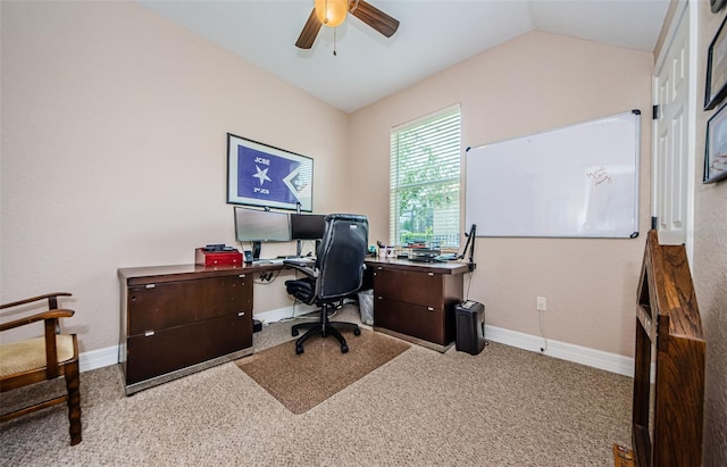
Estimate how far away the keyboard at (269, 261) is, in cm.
257.1
